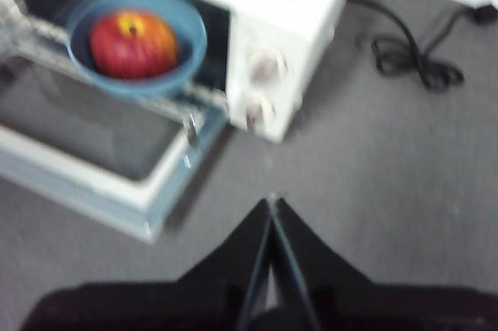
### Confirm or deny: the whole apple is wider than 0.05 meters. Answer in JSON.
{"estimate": true}

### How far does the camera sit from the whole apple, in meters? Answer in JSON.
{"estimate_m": 0.332}

